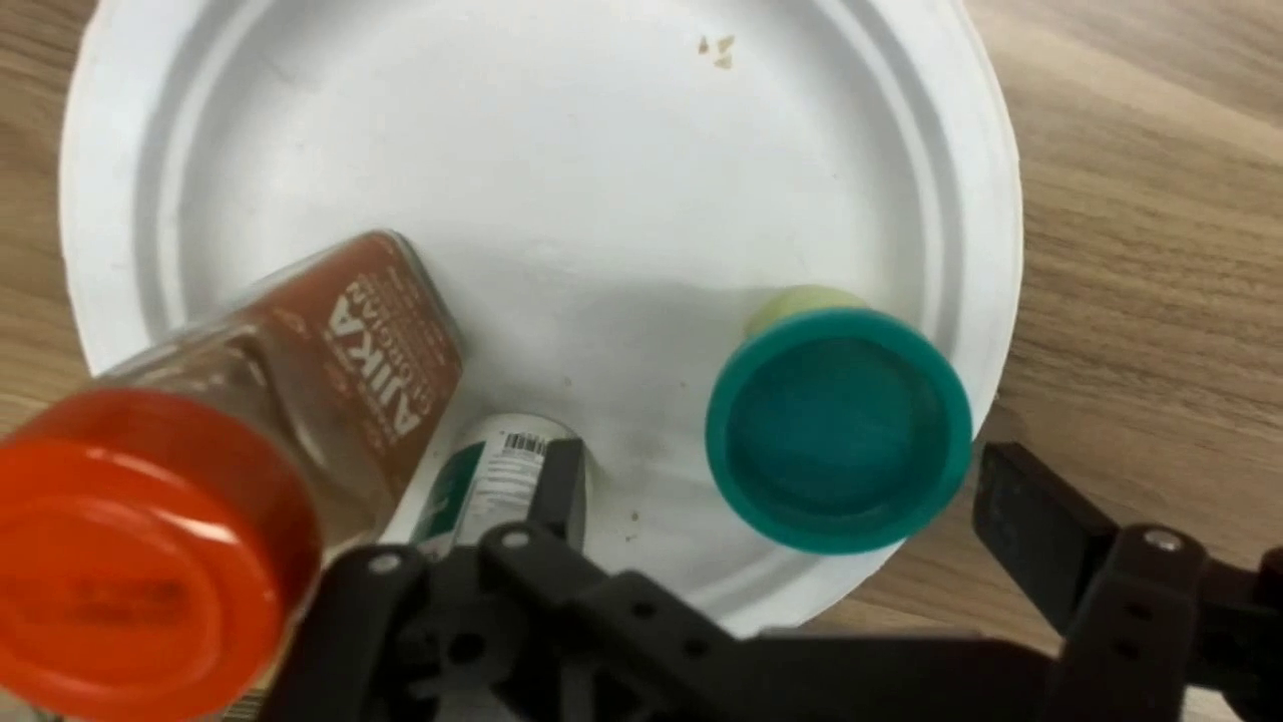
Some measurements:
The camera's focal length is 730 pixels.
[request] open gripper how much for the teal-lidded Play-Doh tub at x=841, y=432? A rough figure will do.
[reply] 5cm
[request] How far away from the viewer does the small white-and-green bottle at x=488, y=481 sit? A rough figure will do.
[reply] 16cm
